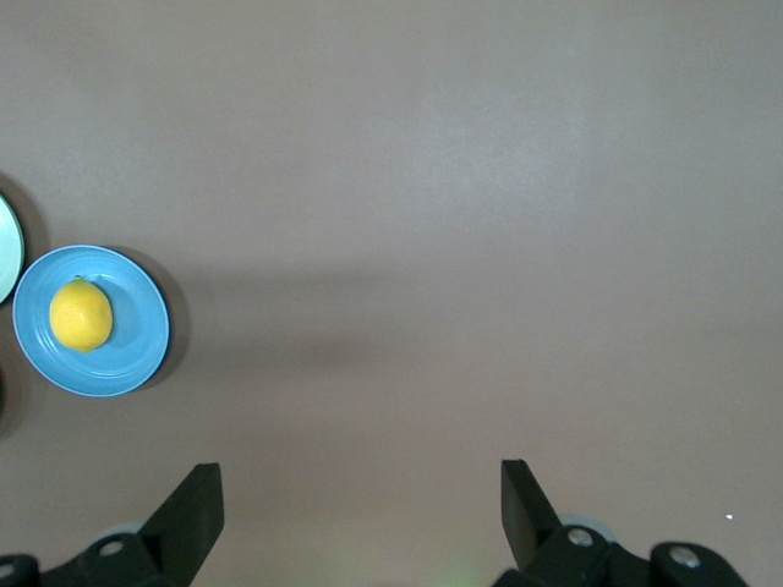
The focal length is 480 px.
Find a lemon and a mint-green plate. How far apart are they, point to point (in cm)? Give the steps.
Lemon: at (81, 316), depth ~ 55.9 cm
Mint-green plate: at (6, 263), depth ~ 59.1 cm
Difference in the image plane ~ 13.3 cm
Depth difference = 59.1 - 55.9 = 3.2 cm
Distance = sqrt(difference in the image plane**2 + depth difference**2) = sqrt(13.3**2 + 3.2**2) = 13.7 cm
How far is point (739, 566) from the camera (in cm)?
66.7
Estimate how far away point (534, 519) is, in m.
0.115
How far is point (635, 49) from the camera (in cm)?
55.0
